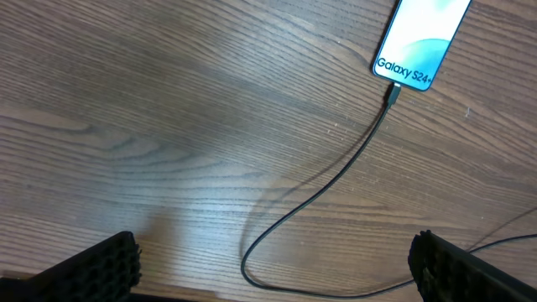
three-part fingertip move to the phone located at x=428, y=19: 16 cm to the right, 7 cm up and 23 cm forward
